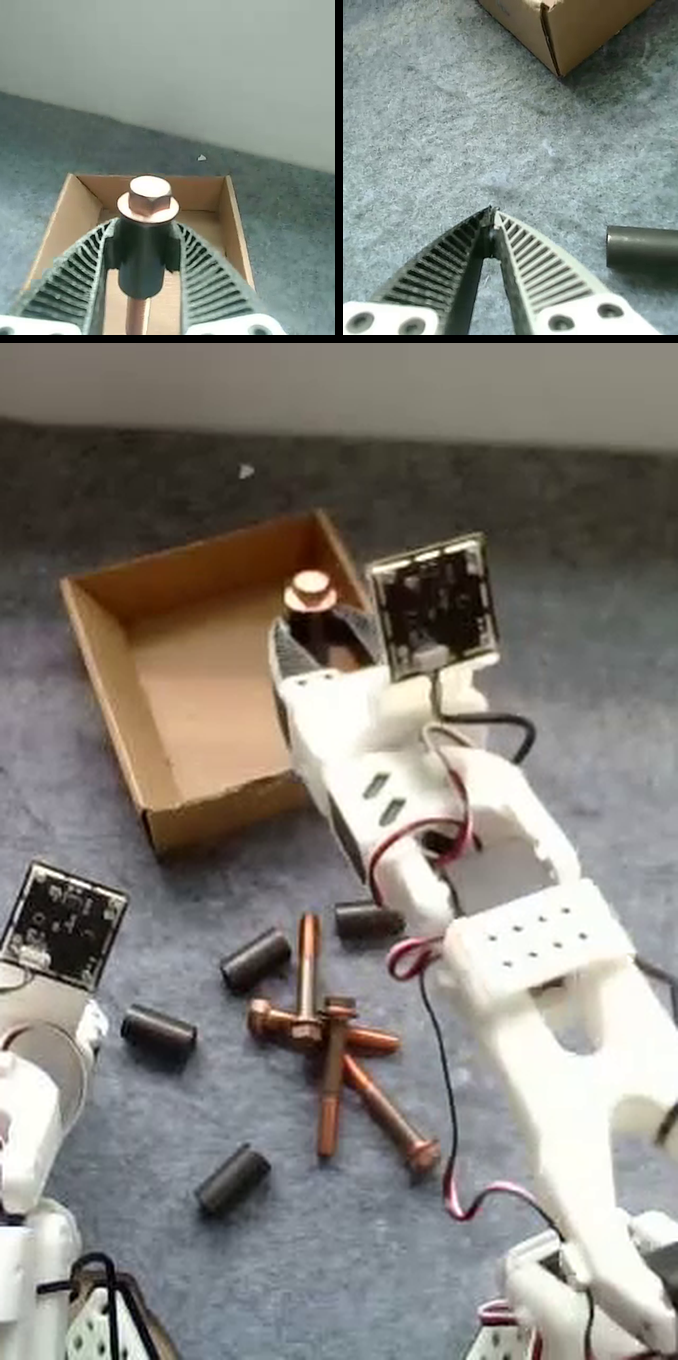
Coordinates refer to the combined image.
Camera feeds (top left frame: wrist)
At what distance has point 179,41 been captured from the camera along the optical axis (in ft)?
1.157

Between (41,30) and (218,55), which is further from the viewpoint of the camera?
(41,30)

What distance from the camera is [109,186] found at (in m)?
0.302

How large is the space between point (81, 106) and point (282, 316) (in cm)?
38.5

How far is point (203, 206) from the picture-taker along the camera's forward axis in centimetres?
31.9

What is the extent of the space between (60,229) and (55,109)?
0.290 meters

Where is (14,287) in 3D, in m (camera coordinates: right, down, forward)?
(-0.131, 0.103, 0.268)

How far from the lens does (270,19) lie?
0.988 ft

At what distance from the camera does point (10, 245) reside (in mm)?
302

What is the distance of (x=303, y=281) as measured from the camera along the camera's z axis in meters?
0.272

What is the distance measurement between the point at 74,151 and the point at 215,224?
0.692ft

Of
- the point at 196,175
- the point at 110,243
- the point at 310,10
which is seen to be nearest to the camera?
the point at 110,243

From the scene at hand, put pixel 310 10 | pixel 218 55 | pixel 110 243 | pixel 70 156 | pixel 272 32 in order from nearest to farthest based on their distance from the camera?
1. pixel 110 243
2. pixel 310 10
3. pixel 272 32
4. pixel 218 55
5. pixel 70 156

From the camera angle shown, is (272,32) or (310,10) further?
(272,32)

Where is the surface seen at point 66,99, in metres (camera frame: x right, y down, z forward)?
(-0.158, -0.106, 0.488)

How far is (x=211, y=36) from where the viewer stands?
0.334 meters

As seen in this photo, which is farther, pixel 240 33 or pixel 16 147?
pixel 16 147

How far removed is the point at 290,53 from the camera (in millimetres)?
313

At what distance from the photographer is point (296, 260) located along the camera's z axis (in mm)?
286

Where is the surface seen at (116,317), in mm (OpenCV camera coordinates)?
(-40, 117, 246)

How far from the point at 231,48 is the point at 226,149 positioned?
128mm

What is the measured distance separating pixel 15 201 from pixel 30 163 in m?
0.066

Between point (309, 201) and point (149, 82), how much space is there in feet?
0.770
